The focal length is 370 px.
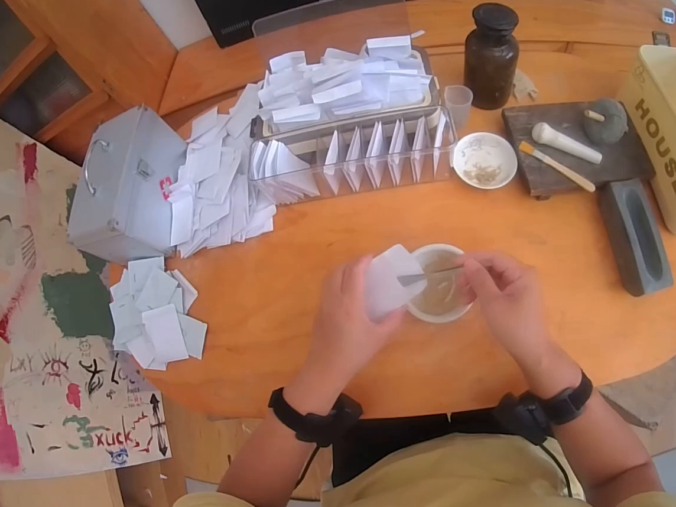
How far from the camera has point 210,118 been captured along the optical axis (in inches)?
25.87

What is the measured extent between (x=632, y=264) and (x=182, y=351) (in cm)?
67.8

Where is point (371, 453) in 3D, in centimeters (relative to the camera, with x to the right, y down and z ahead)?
(5.0, 36.4, 59.1)

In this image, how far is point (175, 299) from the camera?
0.551 metres

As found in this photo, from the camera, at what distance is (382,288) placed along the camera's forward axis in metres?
0.395

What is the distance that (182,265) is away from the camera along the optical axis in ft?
1.910

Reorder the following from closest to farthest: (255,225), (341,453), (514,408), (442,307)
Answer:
1. (514,408)
2. (442,307)
3. (255,225)
4. (341,453)

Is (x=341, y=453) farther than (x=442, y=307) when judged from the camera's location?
Yes

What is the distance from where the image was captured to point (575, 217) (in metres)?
0.442

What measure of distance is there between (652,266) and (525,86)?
36.2cm

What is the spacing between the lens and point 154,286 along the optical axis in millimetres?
551

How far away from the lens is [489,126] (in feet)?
1.732

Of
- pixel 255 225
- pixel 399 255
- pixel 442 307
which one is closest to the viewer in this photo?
pixel 399 255

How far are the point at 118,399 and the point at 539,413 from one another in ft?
4.151

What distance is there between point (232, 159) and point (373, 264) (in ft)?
0.967

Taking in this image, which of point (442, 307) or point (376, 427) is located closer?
point (442, 307)

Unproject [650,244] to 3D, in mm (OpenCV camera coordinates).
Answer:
(415, -13, 354)

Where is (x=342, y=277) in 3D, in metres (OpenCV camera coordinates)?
(0.005, 0.025, 0.385)

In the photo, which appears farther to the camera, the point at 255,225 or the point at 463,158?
the point at 255,225

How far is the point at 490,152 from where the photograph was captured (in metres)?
0.498

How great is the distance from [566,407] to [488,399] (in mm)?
150

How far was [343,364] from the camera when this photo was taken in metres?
0.357

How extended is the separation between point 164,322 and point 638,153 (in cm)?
80.5
